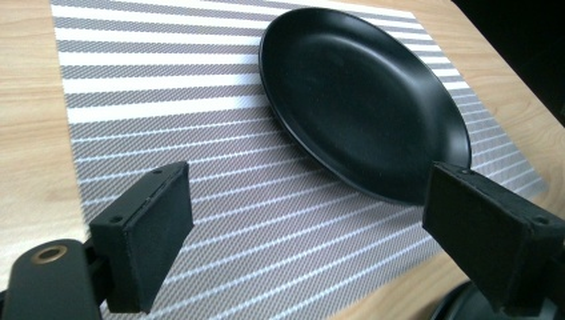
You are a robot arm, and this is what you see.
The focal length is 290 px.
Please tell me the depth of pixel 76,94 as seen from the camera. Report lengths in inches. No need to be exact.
7in

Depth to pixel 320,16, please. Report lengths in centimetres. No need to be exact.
28cm

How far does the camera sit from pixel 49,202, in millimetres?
144mm

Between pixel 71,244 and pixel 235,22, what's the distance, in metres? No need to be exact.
0.25m

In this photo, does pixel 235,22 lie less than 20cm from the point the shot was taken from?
no

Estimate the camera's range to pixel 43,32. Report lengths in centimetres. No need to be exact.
19cm

